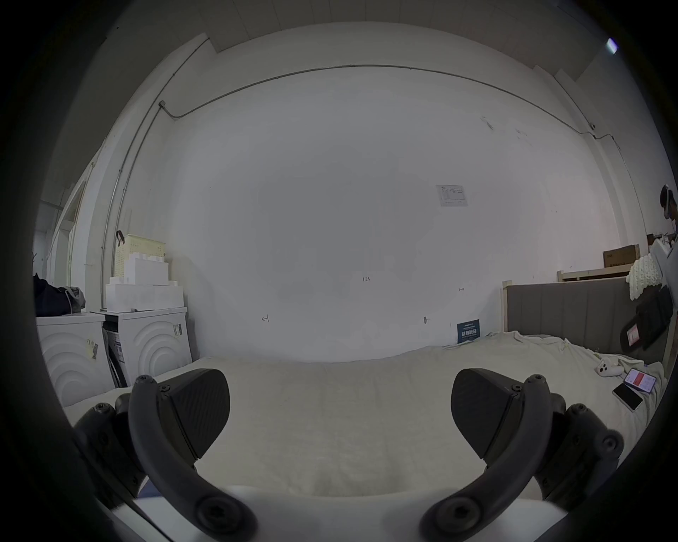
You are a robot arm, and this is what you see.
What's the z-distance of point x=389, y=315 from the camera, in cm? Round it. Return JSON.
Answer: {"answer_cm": 115}
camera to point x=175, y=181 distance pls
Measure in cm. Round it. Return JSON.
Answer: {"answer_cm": 134}
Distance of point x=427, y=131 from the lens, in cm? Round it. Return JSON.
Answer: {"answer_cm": 124}
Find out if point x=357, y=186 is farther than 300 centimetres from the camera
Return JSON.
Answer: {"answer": false}
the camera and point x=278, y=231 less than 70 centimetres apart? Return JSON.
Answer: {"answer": false}
